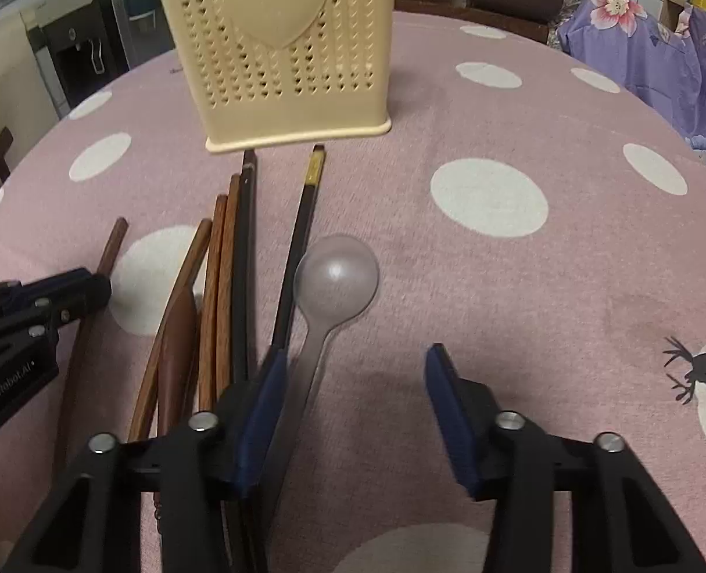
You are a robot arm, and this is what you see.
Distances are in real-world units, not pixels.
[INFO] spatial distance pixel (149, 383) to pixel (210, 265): 6 cm
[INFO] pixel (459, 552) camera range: 9 cm
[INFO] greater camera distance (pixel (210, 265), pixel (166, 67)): pixel (166, 67)
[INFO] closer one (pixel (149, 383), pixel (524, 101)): pixel (149, 383)
